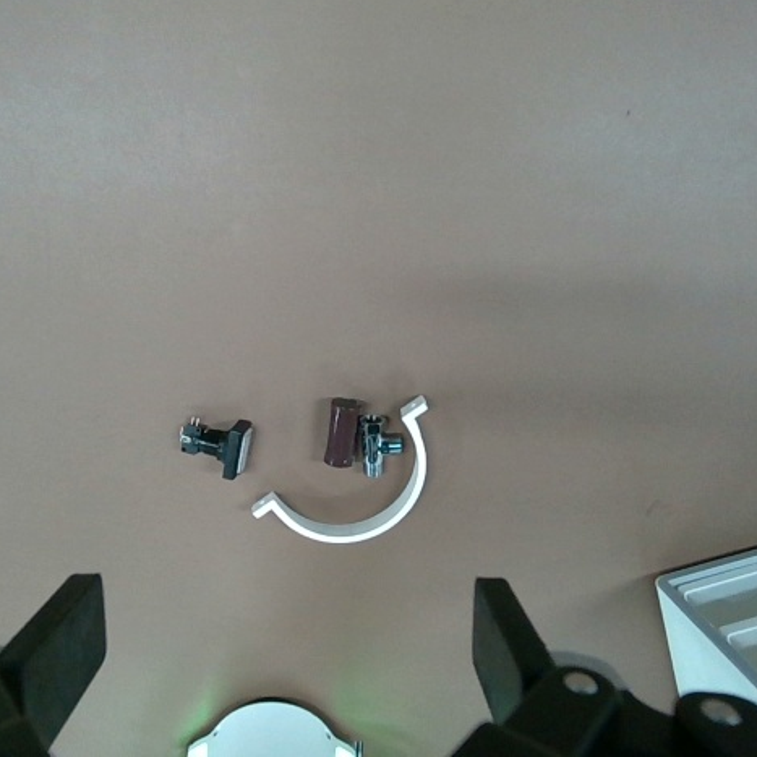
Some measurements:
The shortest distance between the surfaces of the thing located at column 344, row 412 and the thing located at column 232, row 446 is 7cm.
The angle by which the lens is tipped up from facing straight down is 17°.
